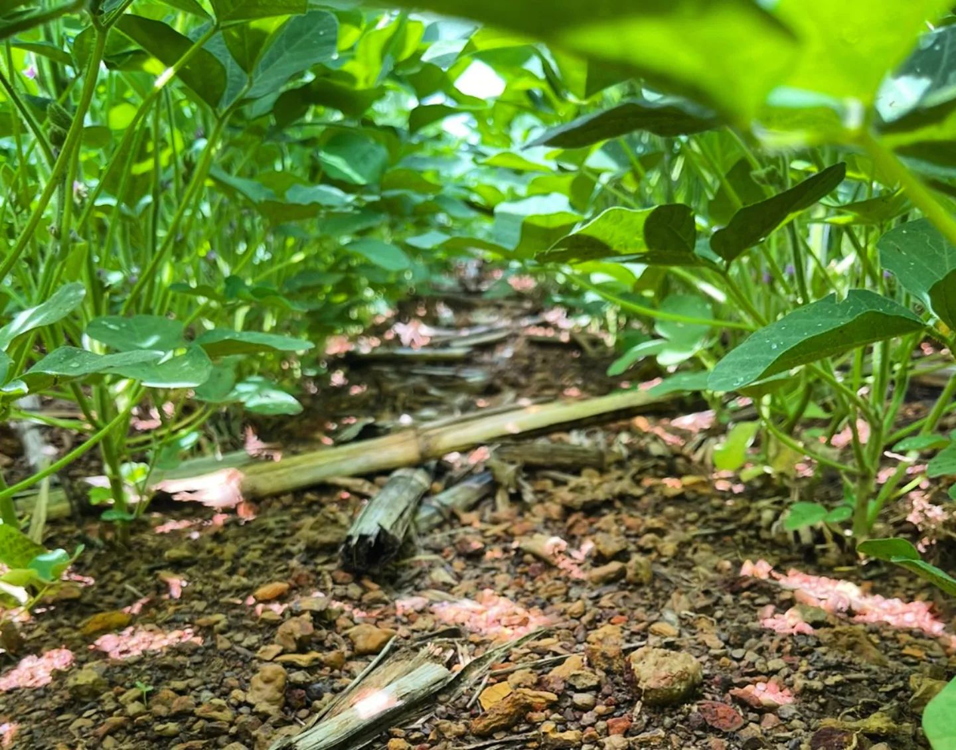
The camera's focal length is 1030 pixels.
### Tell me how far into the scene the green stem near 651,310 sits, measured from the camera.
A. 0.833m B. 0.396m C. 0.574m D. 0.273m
C

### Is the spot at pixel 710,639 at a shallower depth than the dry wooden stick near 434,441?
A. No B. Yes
B

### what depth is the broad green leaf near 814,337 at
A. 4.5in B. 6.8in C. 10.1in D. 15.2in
D

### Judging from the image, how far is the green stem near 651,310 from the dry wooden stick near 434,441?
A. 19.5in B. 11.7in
B

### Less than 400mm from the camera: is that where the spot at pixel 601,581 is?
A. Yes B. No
B

